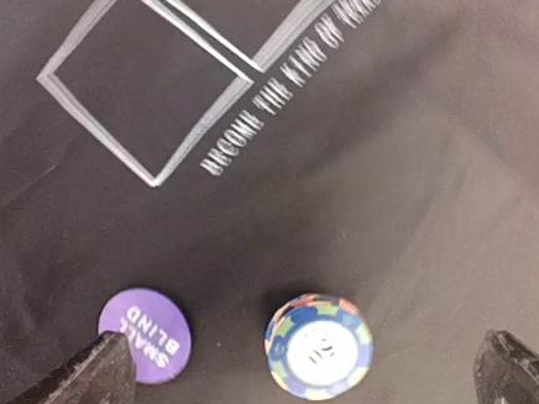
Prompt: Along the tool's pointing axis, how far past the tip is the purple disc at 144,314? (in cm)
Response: Looks like 6.5cm.

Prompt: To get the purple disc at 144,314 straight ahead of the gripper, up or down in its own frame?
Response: The gripper should go down.

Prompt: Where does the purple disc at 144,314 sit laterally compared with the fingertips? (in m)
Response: Looks like 0.076m to the left.

